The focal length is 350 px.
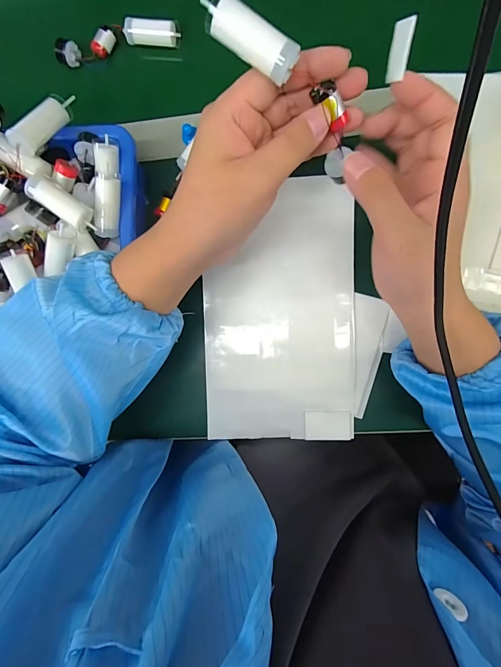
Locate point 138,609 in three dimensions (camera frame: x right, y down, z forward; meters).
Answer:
(-0.057, 0.142, 0.182)

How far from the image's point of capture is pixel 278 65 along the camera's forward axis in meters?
0.194

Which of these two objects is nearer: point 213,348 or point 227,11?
point 227,11

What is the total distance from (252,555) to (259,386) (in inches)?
6.48

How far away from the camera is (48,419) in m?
0.257

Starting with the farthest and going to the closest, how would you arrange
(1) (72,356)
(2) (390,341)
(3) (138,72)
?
(3) (138,72) > (2) (390,341) > (1) (72,356)

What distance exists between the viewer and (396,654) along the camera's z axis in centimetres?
18.1

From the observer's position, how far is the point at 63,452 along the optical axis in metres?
0.267

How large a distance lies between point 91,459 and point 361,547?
223mm

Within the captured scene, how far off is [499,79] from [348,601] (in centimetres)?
43.3

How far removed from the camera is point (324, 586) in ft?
0.693

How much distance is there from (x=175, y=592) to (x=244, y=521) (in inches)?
2.98

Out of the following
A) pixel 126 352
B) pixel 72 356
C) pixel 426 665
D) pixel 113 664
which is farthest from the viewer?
pixel 126 352

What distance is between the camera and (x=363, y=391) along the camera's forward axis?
35.6 centimetres

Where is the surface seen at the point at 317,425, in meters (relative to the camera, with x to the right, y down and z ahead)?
(0.069, 0.094, 0.360)

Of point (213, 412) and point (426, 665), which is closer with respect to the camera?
point (426, 665)

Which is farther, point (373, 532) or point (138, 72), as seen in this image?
point (138, 72)

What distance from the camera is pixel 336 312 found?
1.146 feet

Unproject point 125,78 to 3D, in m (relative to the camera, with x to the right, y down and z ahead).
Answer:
(-0.139, -0.286, 0.396)

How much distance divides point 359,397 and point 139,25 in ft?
1.420

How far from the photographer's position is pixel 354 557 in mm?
240

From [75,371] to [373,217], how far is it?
0.225m

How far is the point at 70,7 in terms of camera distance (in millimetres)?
500
